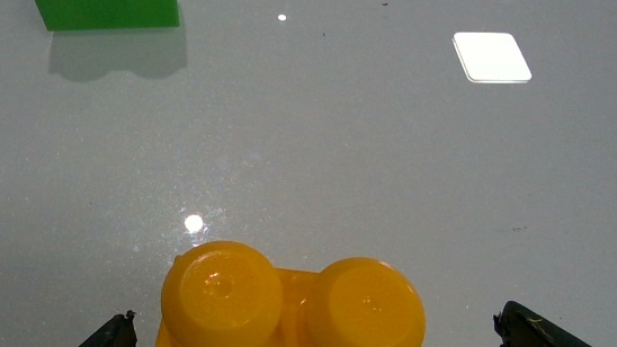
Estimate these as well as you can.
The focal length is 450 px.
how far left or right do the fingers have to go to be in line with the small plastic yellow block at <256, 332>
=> Lining my fingers up with the small plastic yellow block at <256, 332> takes a sideways move of 1.1 centimetres to the left.
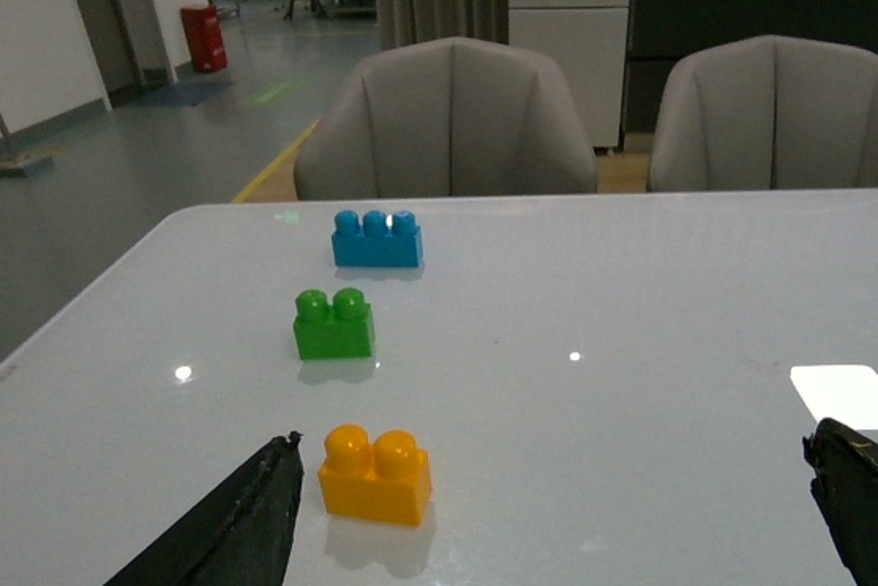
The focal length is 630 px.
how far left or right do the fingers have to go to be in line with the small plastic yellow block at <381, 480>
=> Lining my fingers up with the small plastic yellow block at <381, 480> takes a sideways move of 7.0 centimetres to the left.
